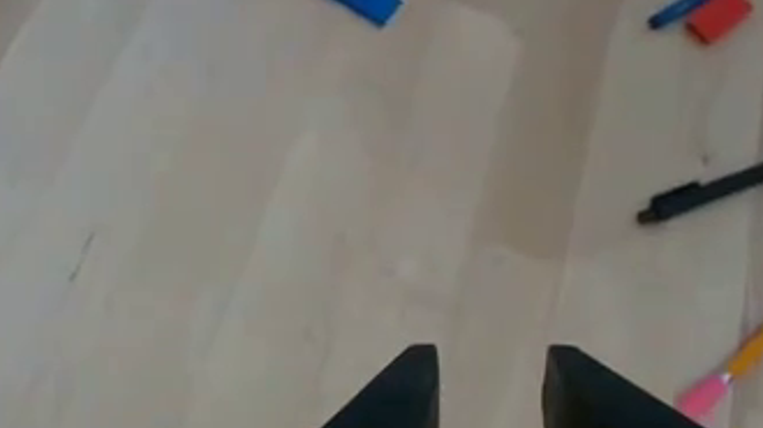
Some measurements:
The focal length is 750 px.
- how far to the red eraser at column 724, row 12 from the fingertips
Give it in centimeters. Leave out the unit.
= 40.0
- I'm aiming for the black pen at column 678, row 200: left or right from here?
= right
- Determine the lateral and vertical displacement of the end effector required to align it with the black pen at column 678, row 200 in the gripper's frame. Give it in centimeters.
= right by 12.0, down by 4.5
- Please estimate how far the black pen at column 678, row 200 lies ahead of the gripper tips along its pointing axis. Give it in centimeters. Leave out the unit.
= 27.1
